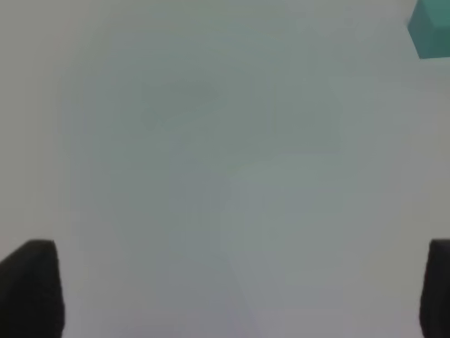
How far left or right should I steer the arm to line up with the teal cube @ column 445, row 22? Report lengths in inches. Roughly is fine. Answer in JSON. Use signs: + is right.
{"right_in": 7}
remaining gripper advance to the teal cube @ column 445, row 22? Report lengths in inches. Roughly is fine. Answer in JSON.
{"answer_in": 14}
